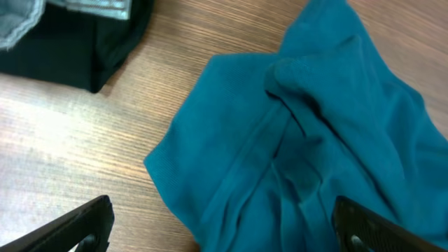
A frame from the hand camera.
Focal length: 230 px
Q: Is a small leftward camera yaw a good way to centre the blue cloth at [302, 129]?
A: no
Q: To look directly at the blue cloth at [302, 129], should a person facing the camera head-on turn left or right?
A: left
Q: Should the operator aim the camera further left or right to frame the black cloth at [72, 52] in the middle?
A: left
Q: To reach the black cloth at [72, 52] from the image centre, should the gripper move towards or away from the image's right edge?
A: away from
